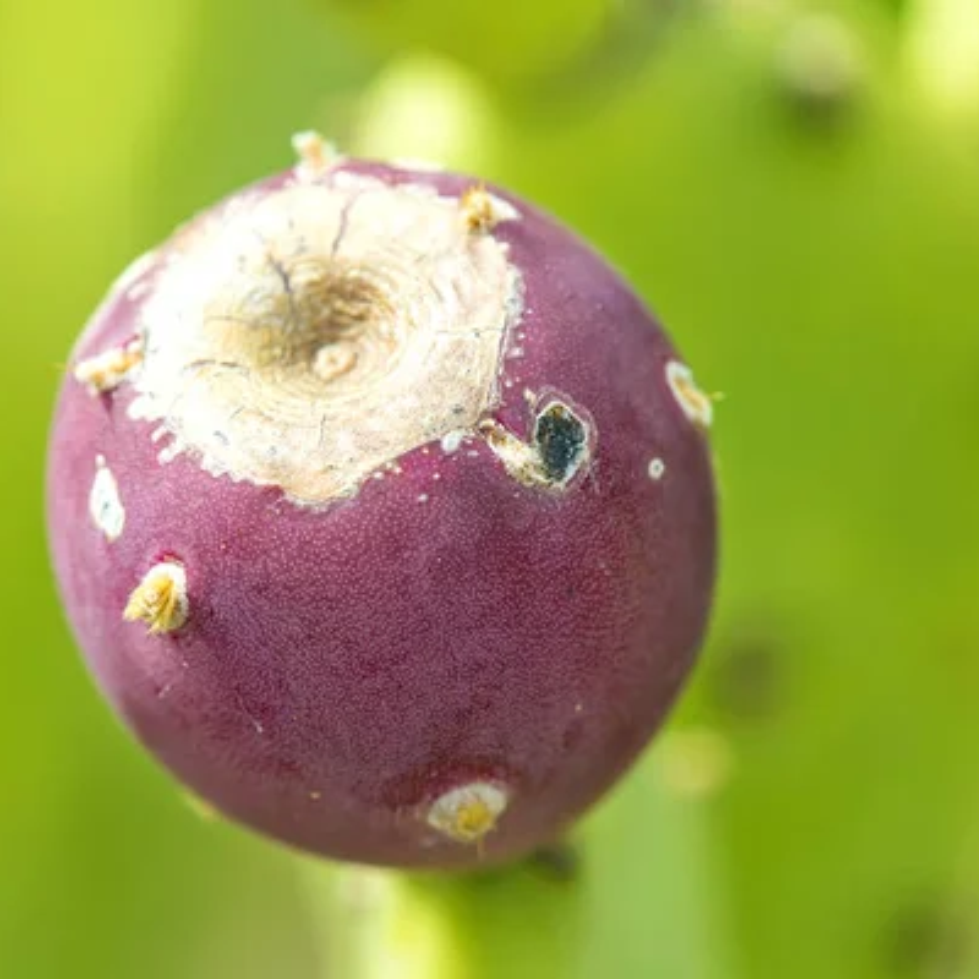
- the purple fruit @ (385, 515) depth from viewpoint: 18.3 cm.
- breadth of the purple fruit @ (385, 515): 4.1 cm.
